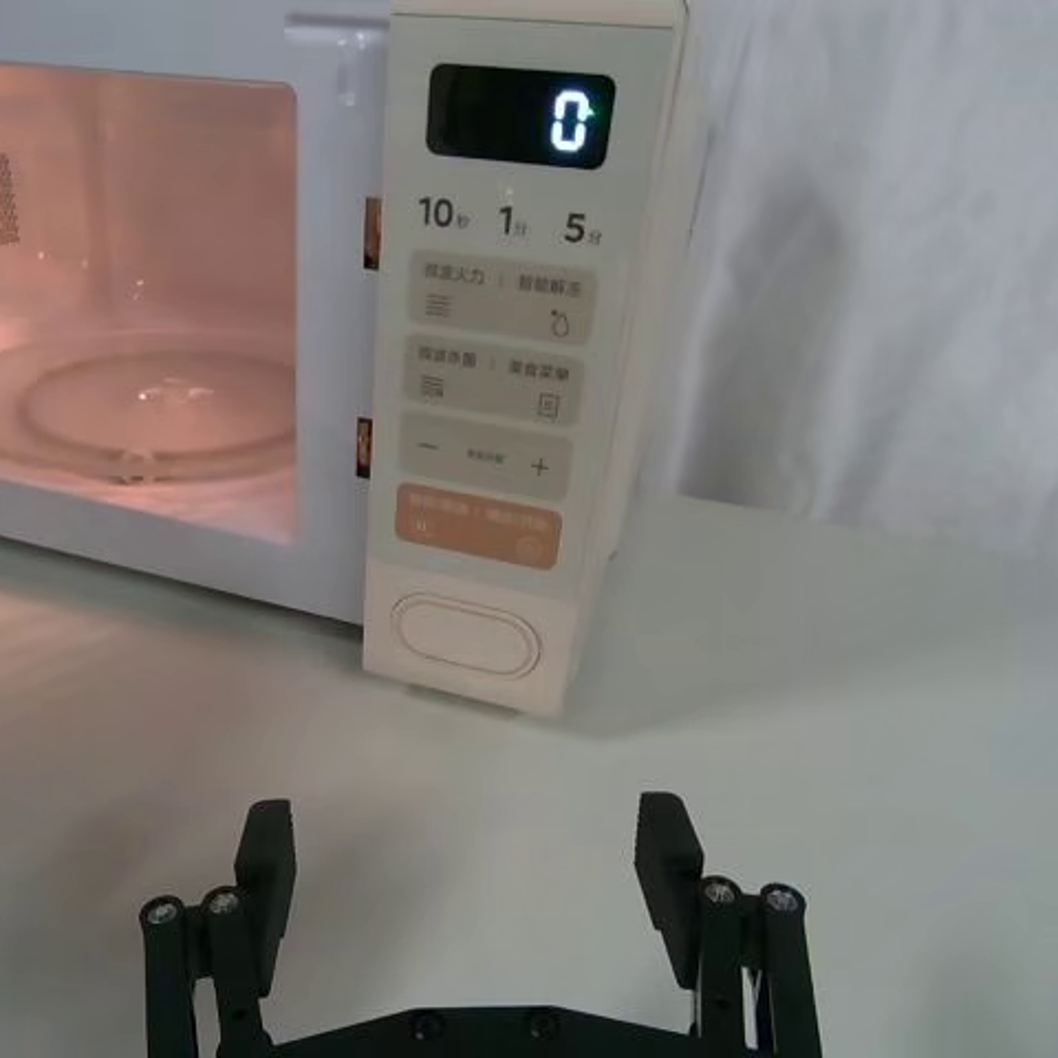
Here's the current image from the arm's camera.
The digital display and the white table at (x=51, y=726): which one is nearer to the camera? The digital display
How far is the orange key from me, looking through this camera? 30.2 centimeters
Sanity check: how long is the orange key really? 5.7 centimeters
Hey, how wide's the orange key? 2.1 centimeters
